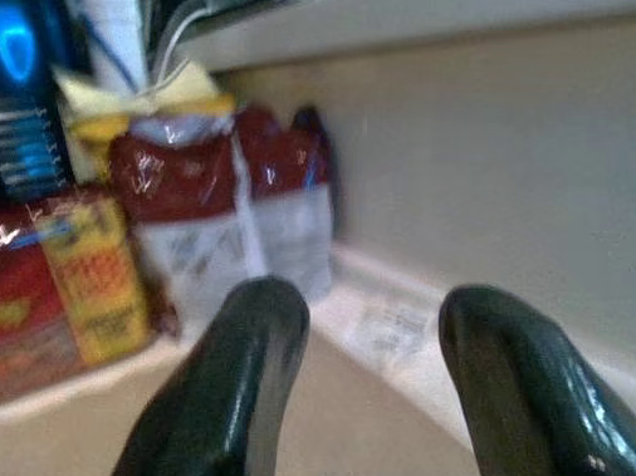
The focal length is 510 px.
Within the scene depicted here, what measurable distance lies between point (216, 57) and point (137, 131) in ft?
0.541

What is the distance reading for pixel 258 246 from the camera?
0.399m

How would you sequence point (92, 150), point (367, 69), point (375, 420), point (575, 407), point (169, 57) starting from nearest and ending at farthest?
1. point (575, 407)
2. point (375, 420)
3. point (367, 69)
4. point (92, 150)
5. point (169, 57)

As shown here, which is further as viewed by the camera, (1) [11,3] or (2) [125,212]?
(1) [11,3]

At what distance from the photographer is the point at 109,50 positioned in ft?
1.777

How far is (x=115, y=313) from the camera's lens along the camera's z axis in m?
0.373

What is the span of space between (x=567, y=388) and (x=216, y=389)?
0.143 ft

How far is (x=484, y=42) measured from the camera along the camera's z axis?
10.37 inches

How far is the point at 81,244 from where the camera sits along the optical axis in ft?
1.159

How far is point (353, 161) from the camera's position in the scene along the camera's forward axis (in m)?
0.407

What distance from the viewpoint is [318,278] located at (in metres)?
0.431

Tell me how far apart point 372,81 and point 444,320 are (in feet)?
0.936

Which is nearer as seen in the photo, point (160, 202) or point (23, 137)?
point (160, 202)

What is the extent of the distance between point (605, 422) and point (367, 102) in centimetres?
33.4

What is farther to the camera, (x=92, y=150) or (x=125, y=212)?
(x=92, y=150)

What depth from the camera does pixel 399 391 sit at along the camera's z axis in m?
0.305

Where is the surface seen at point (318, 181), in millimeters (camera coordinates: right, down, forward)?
(1, -45, 413)

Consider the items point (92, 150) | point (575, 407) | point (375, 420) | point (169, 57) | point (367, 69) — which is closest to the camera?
point (575, 407)

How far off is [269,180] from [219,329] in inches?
12.77

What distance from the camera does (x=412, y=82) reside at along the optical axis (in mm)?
321

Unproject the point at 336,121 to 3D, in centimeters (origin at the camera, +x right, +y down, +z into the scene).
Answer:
(1.5, -9.3, 41.2)

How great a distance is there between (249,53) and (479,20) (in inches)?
10.39

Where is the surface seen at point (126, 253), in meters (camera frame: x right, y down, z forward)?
(-0.138, 0.011, 0.372)
